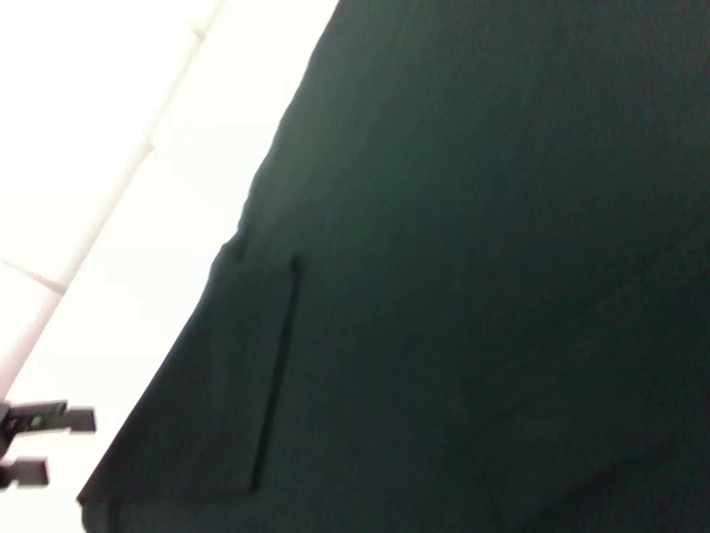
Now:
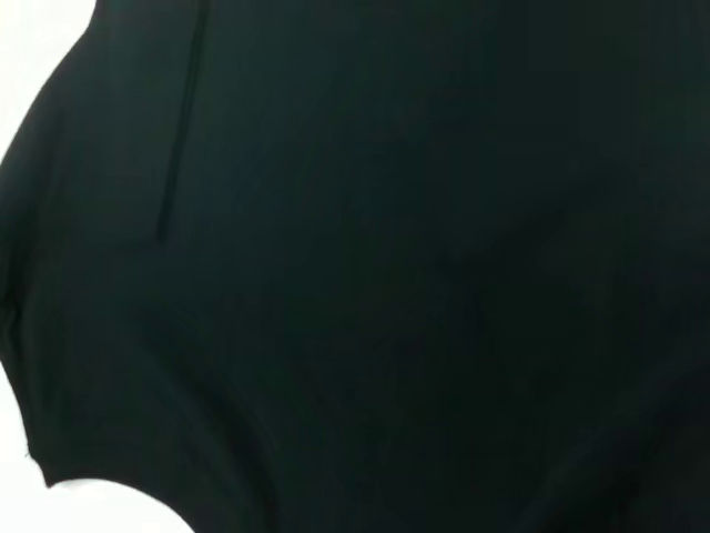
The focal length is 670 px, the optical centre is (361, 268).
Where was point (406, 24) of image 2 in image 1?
[461, 317]
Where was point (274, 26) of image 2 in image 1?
[352, 312]
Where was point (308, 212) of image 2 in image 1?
[383, 480]
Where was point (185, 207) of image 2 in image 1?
[275, 469]
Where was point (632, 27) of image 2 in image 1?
[647, 332]
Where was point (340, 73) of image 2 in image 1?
[407, 355]
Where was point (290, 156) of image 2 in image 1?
[366, 426]
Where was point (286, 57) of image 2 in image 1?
[362, 338]
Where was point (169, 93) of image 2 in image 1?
[264, 365]
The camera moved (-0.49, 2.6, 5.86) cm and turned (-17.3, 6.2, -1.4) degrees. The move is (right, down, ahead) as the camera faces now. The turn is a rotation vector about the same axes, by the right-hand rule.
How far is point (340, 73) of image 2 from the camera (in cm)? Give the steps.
In image 1: (407, 355)
Lens distortion: small
With the camera's turn undone = (407, 355) rotated by (17.3, -6.2, 1.4) degrees = (334, 151)
Disparity in y = 151 - 73 = 78 px
Pixels from centre = 151 - 268 = -117 px
Depth = (focal length * move down - pixels from centre * move ahead) / disparity = (670 * 2.6 - (-117) * 5.86) / 78 = (1742 - (-685.62)) / 78 = 2427.62 / 78 = 31.1 cm
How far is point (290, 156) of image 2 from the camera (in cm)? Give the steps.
In image 1: (366, 426)
Lens distortion: small
With the camera's turn undone = (366, 426) rotated by (17.3, -6.2, 1.4) degrees = (292, 220)
Disparity in y = 220 - 156 = 64 px
Pixels from centre = 220 - 268 = -48 px
Depth = (focal length * move down - pixels from centre * move ahead) / disparity = (670 * 2.6 - (-48) * 5.86) / 64 = (1742 - (-281.28)) / 64 = 2023.28 / 64 = 31.6 cm
